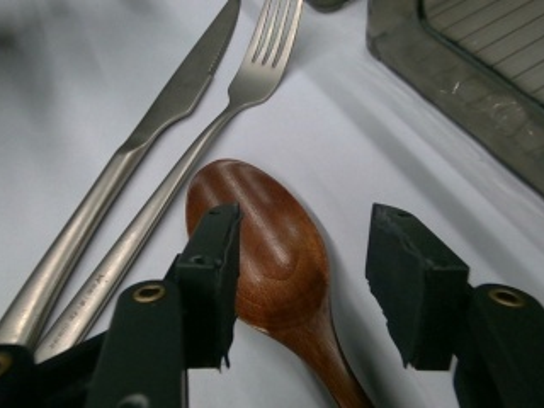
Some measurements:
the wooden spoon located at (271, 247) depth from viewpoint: 10.7 centimetres.
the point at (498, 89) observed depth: 11.9 centimetres.
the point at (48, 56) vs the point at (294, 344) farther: The point at (48, 56).
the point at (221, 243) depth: 7.6 centimetres.
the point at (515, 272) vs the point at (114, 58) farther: The point at (114, 58).
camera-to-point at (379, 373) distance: 11.1 centimetres.
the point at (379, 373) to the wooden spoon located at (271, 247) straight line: 5.1 centimetres.
